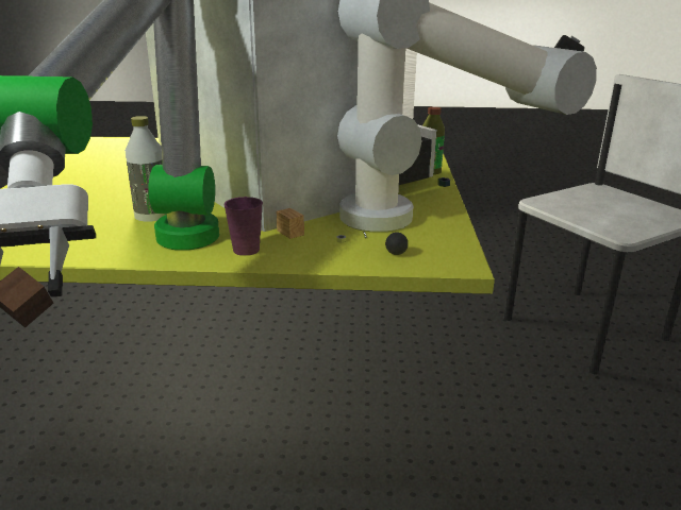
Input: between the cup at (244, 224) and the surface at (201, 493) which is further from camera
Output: surface at (201, 493)
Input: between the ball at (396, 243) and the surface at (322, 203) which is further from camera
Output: surface at (322, 203)
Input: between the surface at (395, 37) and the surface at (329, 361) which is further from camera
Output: surface at (329, 361)
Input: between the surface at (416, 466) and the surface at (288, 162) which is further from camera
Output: surface at (416, 466)
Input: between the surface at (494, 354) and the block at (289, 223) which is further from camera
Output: surface at (494, 354)
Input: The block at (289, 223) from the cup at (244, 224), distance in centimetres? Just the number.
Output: 11.1
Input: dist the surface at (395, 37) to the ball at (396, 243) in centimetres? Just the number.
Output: 34.4
